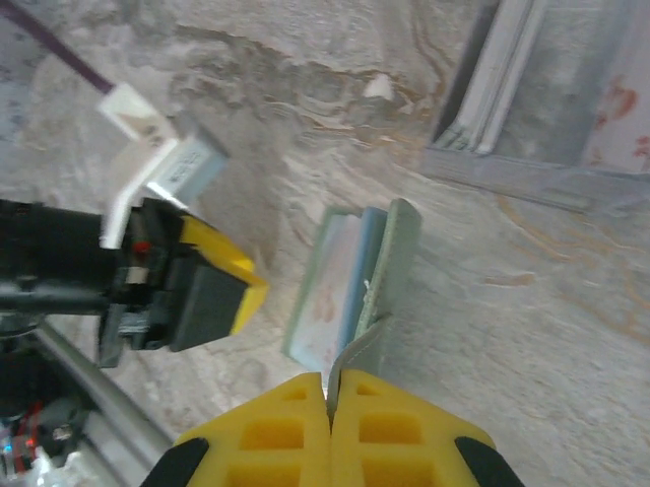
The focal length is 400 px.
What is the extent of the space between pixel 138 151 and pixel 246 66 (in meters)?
0.173

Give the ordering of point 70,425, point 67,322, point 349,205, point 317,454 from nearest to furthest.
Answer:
point 317,454 < point 349,205 < point 70,425 < point 67,322

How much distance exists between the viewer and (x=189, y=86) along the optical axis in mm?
366

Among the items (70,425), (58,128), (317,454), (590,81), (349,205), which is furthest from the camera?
(58,128)

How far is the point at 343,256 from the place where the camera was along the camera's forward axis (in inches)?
9.47

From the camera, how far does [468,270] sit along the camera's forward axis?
218mm

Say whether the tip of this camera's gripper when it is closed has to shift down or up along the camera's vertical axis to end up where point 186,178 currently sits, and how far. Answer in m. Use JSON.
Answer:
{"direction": "up", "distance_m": 0.068}

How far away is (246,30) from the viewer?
0.339 m

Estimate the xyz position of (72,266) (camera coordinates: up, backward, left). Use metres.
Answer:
(-0.011, -0.194, 0.125)

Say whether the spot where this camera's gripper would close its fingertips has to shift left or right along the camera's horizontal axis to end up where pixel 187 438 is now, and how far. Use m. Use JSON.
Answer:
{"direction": "left", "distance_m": 0.024}

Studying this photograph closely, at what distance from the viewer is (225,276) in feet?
0.717

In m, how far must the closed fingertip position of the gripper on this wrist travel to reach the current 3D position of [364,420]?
0.023

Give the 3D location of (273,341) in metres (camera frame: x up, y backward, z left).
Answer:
(-0.067, -0.274, 0.036)

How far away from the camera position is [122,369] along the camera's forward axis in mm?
350

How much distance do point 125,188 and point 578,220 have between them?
221mm

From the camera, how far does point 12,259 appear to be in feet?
0.586

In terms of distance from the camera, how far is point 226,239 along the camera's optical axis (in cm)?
28.2

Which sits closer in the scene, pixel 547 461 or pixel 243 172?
pixel 547 461

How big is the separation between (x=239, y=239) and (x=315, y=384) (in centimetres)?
23.2

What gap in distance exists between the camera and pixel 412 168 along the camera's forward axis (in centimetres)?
24.4

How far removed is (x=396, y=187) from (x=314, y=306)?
90mm

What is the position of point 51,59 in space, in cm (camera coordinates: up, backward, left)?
(24.5, -51.9, 36.4)

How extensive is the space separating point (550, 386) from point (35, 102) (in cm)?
65.2

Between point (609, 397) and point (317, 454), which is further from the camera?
point (609, 397)

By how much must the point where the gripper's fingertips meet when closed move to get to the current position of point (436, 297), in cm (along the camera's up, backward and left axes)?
(0.5, -13.1, -6.1)

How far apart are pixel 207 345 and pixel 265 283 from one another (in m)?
0.084
